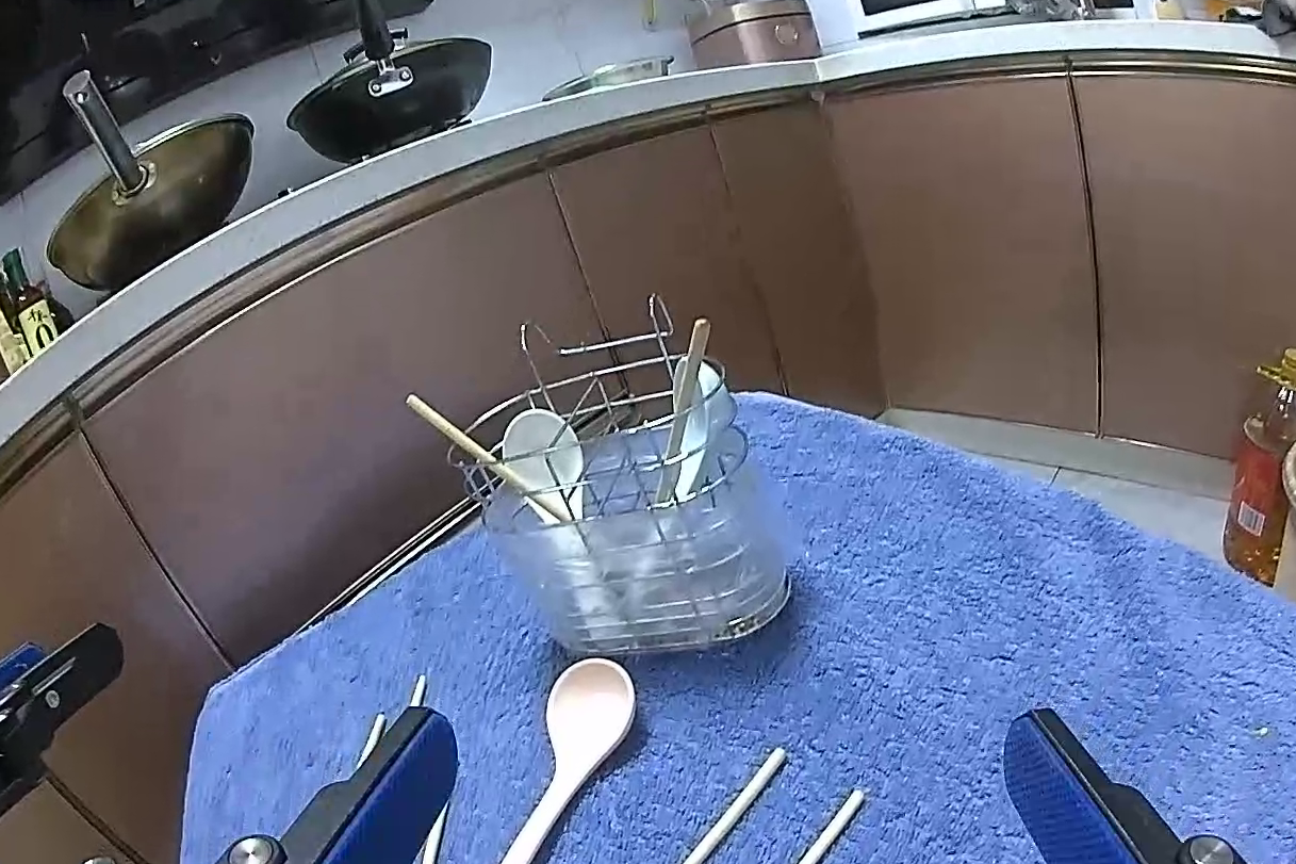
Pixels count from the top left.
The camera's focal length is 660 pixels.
Query: Is the white spoon at (542,446) small enough across to fit a 1.5 centimetres opening?
Result: no
Query: what depth is the oil bottle at (1288,408) at
Reply in plain English.
Result: Looks like 63.4 centimetres.
Query: how far apart the white spoon at (542,446) and the oil bottle at (1288,408)
Reply in plain English.
Result: Roughly 91.0 centimetres in a straight line.
Query: What is the distance between the camera and the white spoon at (542,446)? Reply in plain English.
Result: Roughly 32.9 centimetres.
